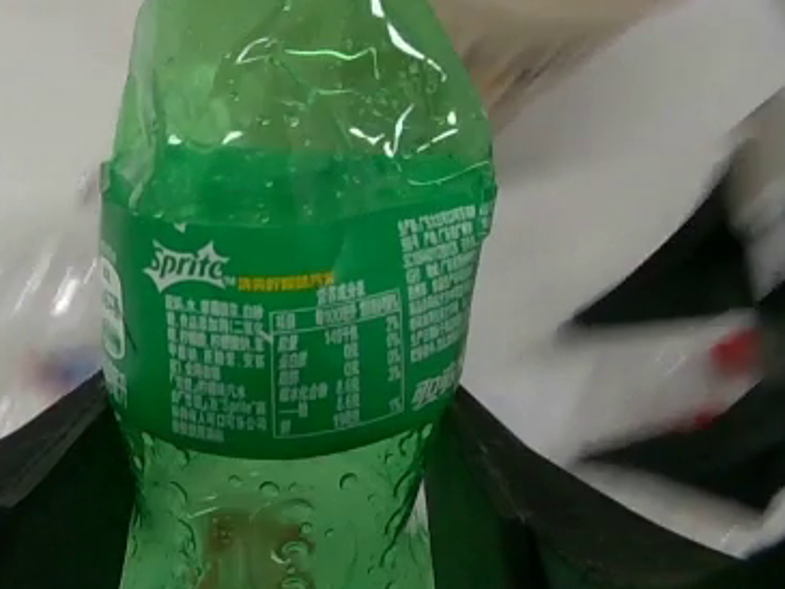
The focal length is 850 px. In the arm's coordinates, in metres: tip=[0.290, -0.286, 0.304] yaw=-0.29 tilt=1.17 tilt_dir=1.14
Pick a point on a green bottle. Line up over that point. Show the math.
Green bottle: pixel (284, 357)
Spot straight below the gripper: (281, 394)
Gap right in the picture: about -0.011 m
Gap up in the picture: about -0.002 m
Picture right, in the arm's axes = (cos(yaw), sin(yaw)) = (cos(-0.29), sin(-0.29)) = (0.958, -0.286)
Picture up, in the arm's axes = (-sin(yaw), cos(yaw)) = (0.286, 0.958)
Move = gap right * picture right + gap up * picture up = -0.011 * (0.958, -0.286) + (-0.002) * (0.286, 0.958) = (-0.011, 0.001) m
New position = tip + move = (0.290, -0.286) + (-0.011, 0.001) = (0.279, -0.285) m
Length of the move = sqrt((-0.011)^2 + 0.001^2) = 0.011 m
Lined up before moving (within 0.02 m)? 0.011 < 0.02, so yes
